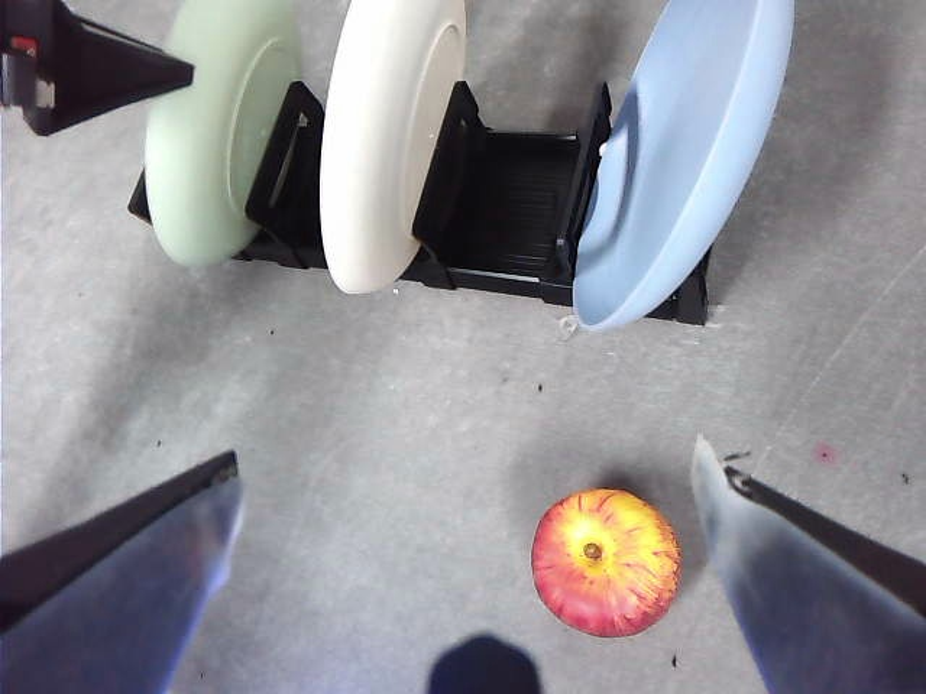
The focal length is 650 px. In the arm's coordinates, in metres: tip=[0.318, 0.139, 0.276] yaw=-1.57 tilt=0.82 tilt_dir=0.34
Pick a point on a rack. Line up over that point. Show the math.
Rack: at (499, 203)
Spot straight below the gripper: (610, 553)
Gap right in the image ~ -0.065 m
Gap up in the image ~ 0.236 m
Image right, in the arm's axes = (cos(yaw), sin(yaw)) = (cos(-1.57), sin(-1.57)) = (0.001, -1.000)
Image up, in the arm's axes = (-sin(yaw), cos(yaw)) = (1.000, 0.001)
Move = gap right * image right + gap up * image up = -0.065 * (0.001, -1.000) + 0.236 * (1.000, 0.001) = (0.236, 0.065) m
New position = tip + move = (0.318, 0.139) + (0.236, 0.065) = (0.554, 0.204) m
Length of the move = sqrt(0.236**2 + 0.065**2) = 0.245 m
Lined up before the move (within 0.02 m)? 0.245 >= 0.02, so no
